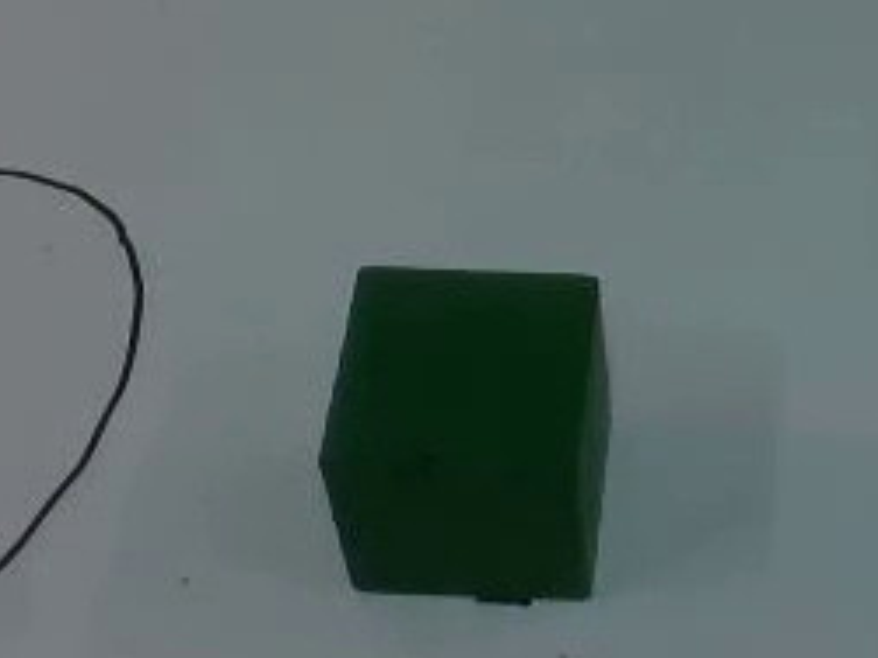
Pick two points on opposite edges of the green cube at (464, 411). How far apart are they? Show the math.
True size ≈ 6.5 cm
Edge pixels: (457, 592), (471, 273)
Size in the image = sqrt((471 - 457)^2 + (592 - 273)^2) = 319 px
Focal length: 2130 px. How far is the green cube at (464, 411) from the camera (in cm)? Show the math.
Depth = focal length * true size / size in the image = 2130 * 6.5 / 319 = 43.4 cm
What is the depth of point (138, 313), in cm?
49.4
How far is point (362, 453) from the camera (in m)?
0.403
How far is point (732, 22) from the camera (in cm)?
55.0
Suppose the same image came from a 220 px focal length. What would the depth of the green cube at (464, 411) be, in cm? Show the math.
Depth = focal length * true size / size in the image = 220 * 6.5 / 319 = 4.5 cm
